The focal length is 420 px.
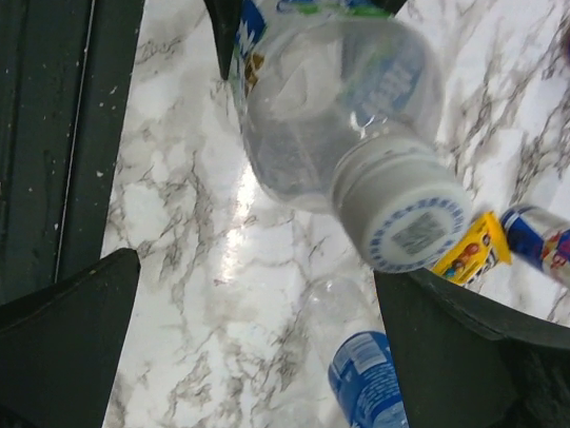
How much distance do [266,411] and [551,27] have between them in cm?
47.1

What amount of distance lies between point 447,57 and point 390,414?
0.288m

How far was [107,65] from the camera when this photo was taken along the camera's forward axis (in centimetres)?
31.5

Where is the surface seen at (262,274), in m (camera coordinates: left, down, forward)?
(0.022, 0.058, 0.399)

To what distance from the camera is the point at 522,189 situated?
0.418 meters

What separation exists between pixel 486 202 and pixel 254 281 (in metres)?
0.243

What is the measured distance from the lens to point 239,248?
0.385m

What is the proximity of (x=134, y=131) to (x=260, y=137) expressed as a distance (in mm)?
232

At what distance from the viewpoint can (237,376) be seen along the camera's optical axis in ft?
1.434

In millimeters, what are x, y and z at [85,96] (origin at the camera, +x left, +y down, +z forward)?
(159, -94, 319)

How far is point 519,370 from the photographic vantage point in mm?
62

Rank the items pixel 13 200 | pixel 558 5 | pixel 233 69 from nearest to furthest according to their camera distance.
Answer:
pixel 233 69 → pixel 13 200 → pixel 558 5

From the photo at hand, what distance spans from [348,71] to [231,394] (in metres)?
0.408

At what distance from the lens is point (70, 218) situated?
1.159ft

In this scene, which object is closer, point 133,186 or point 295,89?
point 295,89

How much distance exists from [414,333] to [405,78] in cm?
7.2

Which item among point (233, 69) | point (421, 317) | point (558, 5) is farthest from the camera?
point (558, 5)

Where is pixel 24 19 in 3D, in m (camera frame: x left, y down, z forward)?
(0.191, -0.143, 0.290)

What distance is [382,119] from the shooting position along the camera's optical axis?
11.7 cm

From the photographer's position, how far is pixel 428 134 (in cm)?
13.2

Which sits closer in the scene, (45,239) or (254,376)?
(45,239)

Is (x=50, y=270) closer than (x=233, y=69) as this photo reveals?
No

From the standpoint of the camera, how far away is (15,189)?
13.04 inches
